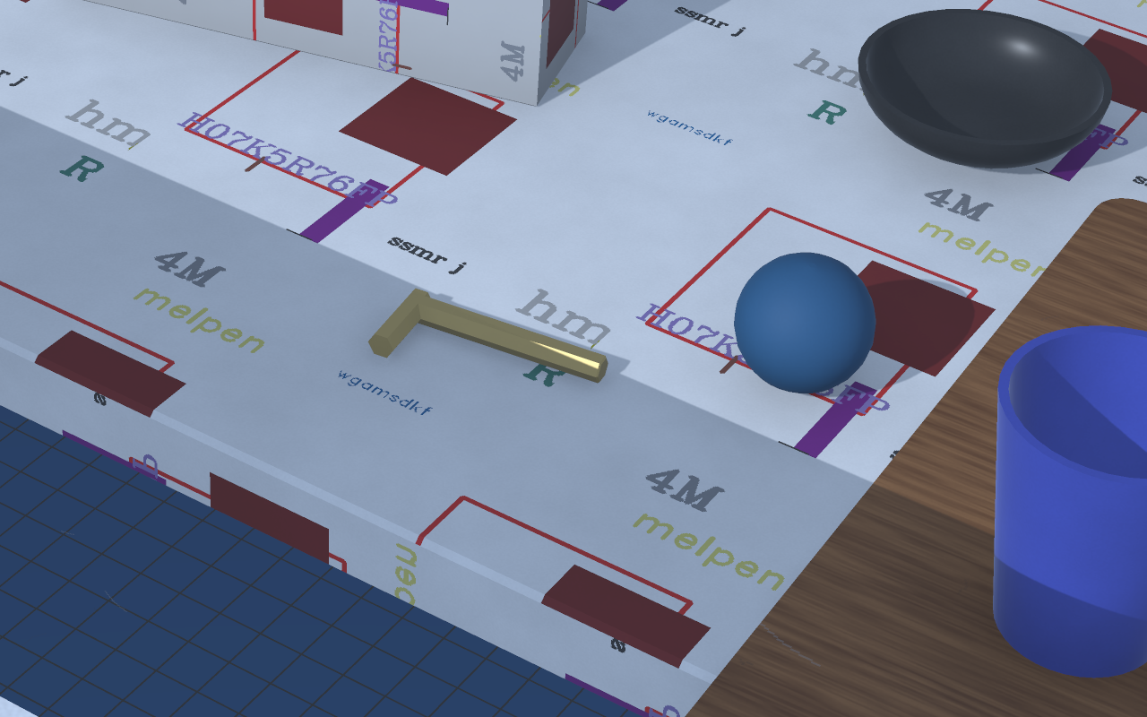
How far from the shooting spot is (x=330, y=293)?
96.2 centimetres

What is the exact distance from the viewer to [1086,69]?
106.6 centimetres

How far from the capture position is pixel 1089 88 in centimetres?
106.2

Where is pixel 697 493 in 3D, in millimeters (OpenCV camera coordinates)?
(39, 42, 891)

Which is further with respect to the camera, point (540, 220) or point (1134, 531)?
point (540, 220)

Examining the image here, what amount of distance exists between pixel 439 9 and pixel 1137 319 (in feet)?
0.910

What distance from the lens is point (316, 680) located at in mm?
1676

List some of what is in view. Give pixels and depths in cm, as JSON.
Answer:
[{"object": "ball", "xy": [805, 323], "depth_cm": 90.3}]

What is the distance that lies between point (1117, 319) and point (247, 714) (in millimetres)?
802

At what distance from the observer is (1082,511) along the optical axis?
0.788 m

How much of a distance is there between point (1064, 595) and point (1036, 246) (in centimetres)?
22.4

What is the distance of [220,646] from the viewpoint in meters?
1.694

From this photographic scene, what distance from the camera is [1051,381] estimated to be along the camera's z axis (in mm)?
834

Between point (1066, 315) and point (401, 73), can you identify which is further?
point (401, 73)

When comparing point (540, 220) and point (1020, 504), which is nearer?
point (1020, 504)

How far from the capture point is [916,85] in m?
1.078

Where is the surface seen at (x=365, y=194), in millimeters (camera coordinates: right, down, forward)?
(-74, -58, 1010)

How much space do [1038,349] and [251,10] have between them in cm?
38.2
